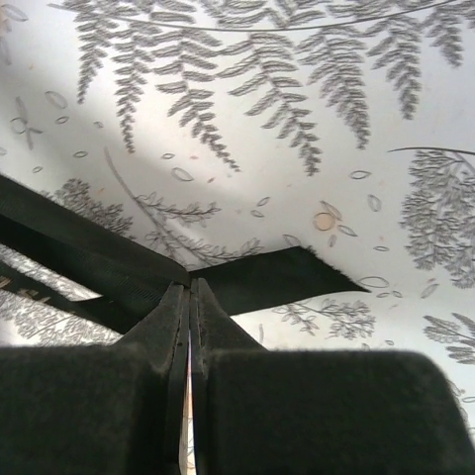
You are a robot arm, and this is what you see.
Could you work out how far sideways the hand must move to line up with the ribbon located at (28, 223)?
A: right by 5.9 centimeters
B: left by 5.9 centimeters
B
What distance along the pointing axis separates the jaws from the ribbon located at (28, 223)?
1.1 centimeters
